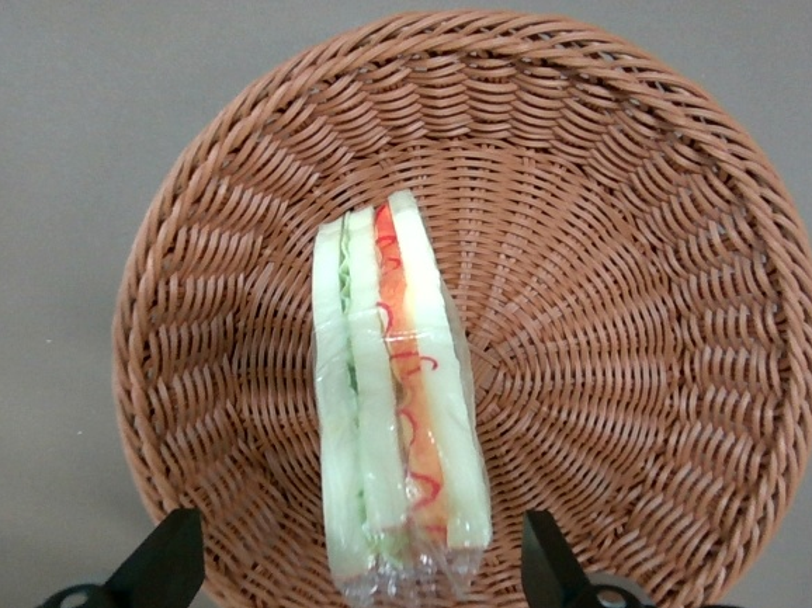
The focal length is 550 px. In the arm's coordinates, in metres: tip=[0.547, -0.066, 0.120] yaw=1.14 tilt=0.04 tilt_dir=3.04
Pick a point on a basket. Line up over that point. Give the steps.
Basket: pixel (620, 238)
Going straight down, the gripper lands at: (366, 518)
Offset right in the image: about 0.113 m
Offset up in the image: about 0.088 m
Image right, in the arm's axes = (cos(yaw), sin(yaw)) = (cos(1.14), sin(1.14)) = (0.418, 0.909)
Image up, in the arm's axes = (-sin(yaw), cos(yaw)) = (-0.909, 0.418)
Move = offset right * image right + offset up * image up = 0.113 * (0.418, 0.909) + 0.088 * (-0.909, 0.418) = (-0.033, 0.140) m
Target = tip + move = (0.547, -0.066) + (-0.033, 0.140) = (0.514, 0.074) m
Length of the move = sqrt((-0.033)^2 + 0.140^2) = 0.144 m
Lined up before the move (within 0.02 m)? 0.144 >= 0.02, so no
